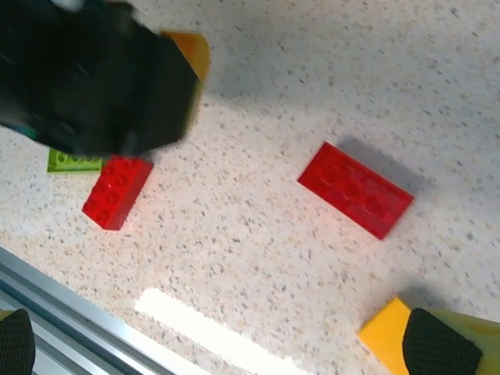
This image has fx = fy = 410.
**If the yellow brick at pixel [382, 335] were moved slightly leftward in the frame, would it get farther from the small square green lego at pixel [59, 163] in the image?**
no

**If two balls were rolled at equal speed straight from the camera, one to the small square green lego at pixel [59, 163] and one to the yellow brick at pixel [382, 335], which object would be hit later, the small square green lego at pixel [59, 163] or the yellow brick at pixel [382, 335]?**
the small square green lego

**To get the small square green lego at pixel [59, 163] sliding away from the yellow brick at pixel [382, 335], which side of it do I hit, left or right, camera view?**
right

